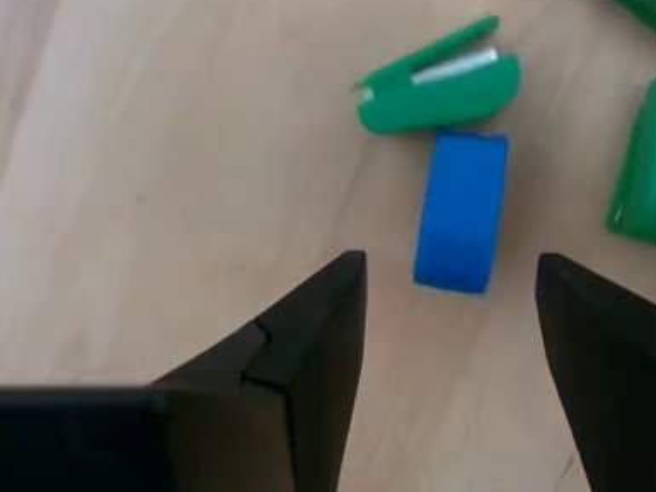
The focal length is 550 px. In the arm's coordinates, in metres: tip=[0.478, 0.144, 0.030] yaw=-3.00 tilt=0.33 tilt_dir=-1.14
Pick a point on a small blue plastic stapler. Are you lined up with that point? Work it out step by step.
Small blue plastic stapler: at (462, 211)
Going straight down, the gripper lands at: (459, 265)
Gap right in the picture ≈ 0.001 m
Gap up in the picture ≈ 0.011 m
Picture right, in the arm's axes = (cos(yaw), sin(yaw)) = (cos(-3.00), sin(-3.00)) = (-0.990, -0.141)
Picture up, in the arm's axes = (-sin(yaw), cos(yaw)) = (0.141, -0.990)
Move = gap right · picture right + gap up · picture up = 0.001 · (-0.990, -0.141) + 0.011 · (0.141, -0.990) = (0.001, -0.011) m
New position = tip + move = (0.478, 0.144) + (0.001, -0.011) = (0.479, 0.133) m
Length of the move = √(0.001² + (-0.011)²) = 0.011 m
Lined up (within 0.02 m)? 0.011 < 0.02, so yes
